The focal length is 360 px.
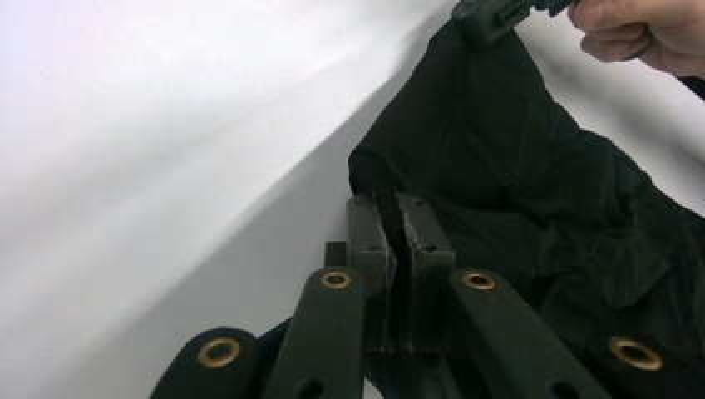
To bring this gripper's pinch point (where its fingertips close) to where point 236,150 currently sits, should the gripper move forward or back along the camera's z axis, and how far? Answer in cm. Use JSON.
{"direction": "forward", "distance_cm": 4.2}

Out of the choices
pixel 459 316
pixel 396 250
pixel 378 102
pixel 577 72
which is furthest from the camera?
pixel 577 72

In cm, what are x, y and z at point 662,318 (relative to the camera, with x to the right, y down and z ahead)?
(17.4, 6.7, 20.1)

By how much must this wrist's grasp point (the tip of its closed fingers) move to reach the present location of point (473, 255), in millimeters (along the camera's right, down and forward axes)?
(49, 20, 62)

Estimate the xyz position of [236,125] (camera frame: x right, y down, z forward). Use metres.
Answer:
(-0.052, -0.033, 0.161)

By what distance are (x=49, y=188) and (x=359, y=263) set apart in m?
0.114

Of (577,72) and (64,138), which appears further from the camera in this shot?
(577,72)

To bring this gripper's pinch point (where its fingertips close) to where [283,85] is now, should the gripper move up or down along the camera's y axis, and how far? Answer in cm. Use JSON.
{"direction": "up", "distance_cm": 6.5}

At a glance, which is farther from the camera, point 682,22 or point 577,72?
point 577,72

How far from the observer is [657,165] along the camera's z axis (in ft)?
0.933

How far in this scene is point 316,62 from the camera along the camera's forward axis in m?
0.197

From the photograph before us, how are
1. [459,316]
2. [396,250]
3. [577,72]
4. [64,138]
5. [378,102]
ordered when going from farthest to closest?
1. [577,72]
2. [378,102]
3. [64,138]
4. [396,250]
5. [459,316]

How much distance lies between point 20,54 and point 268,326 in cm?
14.2

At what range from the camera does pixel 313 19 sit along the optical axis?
0.212 meters

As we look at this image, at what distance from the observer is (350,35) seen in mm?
218

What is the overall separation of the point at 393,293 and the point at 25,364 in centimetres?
10.4

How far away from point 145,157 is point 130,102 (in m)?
0.027

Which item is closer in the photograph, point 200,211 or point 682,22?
point 200,211

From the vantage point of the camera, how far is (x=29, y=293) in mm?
107

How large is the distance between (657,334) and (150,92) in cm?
28.1

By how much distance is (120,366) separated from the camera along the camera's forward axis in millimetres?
107

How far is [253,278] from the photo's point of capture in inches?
5.18

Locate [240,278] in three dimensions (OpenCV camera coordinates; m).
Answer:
(-0.041, 0.028, 0.130)

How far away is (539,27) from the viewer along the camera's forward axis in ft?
1.040

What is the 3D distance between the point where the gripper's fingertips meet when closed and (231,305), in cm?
6.0

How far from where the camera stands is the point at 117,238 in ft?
0.402

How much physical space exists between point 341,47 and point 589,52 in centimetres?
18.6
